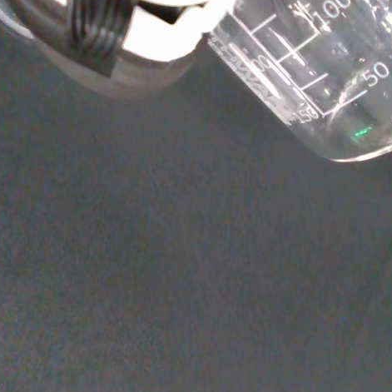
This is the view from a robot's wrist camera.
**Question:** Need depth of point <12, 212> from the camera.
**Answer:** 23.5 centimeters

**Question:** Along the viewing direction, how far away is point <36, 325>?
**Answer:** 23.9 centimeters

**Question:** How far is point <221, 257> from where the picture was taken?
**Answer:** 28.1 centimeters

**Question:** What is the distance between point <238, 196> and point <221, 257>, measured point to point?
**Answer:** 3.6 centimeters

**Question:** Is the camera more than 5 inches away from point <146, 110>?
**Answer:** yep

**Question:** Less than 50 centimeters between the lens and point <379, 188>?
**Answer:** yep

